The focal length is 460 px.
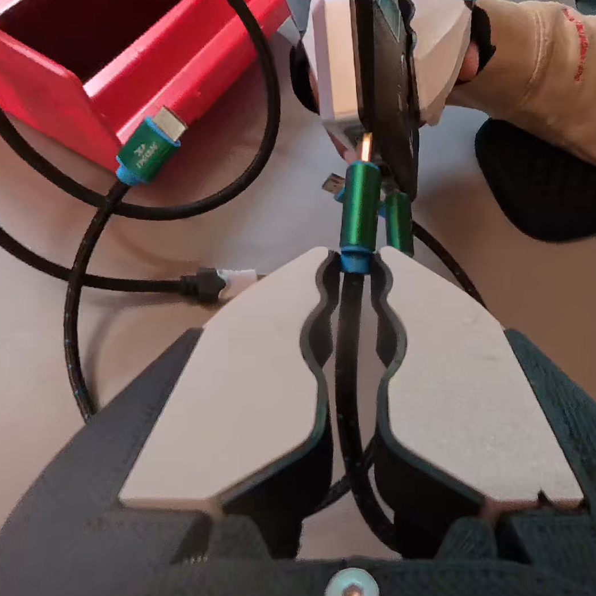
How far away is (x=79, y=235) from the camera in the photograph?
11.96 inches

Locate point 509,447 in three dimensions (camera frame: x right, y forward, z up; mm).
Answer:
(33, 68, -23)

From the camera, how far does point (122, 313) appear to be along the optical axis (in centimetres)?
29.2

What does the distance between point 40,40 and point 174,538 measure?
1.004 feet

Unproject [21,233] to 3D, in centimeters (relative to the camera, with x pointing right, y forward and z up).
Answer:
(-16.5, 29.9, 4.0)

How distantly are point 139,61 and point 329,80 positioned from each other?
276 millimetres

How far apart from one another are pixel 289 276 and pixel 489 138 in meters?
0.321

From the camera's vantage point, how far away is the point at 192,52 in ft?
1.182

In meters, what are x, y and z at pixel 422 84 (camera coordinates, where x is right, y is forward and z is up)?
(0.048, 0.169, 0.083)

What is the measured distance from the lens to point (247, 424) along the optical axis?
76 millimetres

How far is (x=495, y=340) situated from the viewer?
8.8cm

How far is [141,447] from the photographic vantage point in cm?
7.4

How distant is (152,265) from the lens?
0.304 metres

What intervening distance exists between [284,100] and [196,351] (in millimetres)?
316

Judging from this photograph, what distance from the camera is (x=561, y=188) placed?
35.0cm

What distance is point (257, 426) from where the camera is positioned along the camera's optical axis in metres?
0.076
